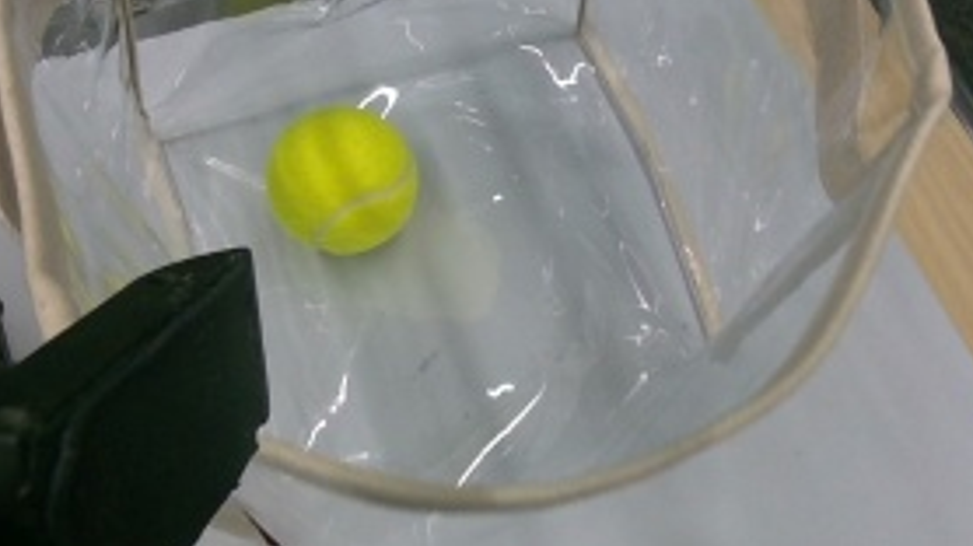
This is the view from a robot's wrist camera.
### Planning a pinch grasp on the tennis ball at 341,166: how wide is it?
about 65 millimeters

